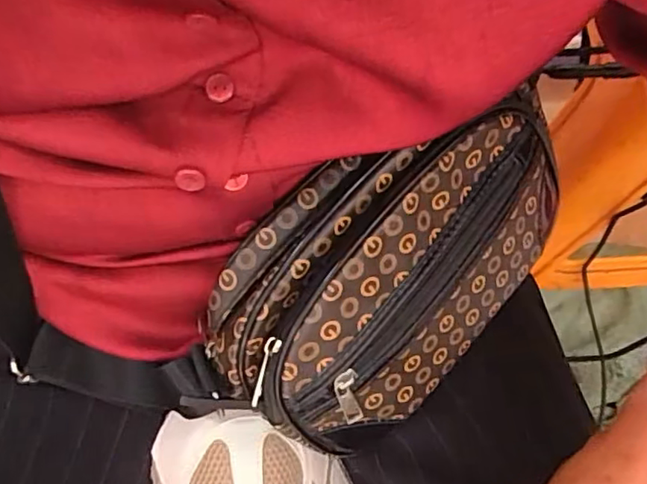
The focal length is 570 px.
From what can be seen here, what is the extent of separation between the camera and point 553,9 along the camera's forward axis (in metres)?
0.20

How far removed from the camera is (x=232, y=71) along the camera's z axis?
241 millimetres

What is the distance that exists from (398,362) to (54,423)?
20.8 cm

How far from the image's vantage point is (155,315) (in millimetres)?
315

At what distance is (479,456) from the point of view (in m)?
0.33

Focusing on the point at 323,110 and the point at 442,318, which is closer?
the point at 323,110

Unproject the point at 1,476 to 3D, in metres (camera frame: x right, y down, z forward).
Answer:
(-0.180, 0.131, 0.320)

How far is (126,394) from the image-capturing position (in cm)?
34.0

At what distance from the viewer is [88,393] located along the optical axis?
0.34m

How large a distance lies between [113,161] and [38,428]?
0.19 metres

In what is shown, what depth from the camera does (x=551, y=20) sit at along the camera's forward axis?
0.21 meters

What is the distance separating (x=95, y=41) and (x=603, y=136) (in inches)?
16.25

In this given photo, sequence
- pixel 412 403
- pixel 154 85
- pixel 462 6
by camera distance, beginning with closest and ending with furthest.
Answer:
pixel 462 6, pixel 154 85, pixel 412 403

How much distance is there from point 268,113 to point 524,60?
10.2 centimetres

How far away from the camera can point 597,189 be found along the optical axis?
519mm

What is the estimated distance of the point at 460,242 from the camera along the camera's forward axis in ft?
0.98

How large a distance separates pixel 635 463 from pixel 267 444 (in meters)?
0.19

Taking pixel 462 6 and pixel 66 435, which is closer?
pixel 462 6

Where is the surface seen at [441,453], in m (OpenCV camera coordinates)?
(0.070, 0.125, 0.337)

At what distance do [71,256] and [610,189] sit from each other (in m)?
0.45

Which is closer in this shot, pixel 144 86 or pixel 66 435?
pixel 144 86

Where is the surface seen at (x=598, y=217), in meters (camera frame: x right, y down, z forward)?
(0.265, -0.024, 0.552)

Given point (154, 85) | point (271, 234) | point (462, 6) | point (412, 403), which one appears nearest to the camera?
point (462, 6)
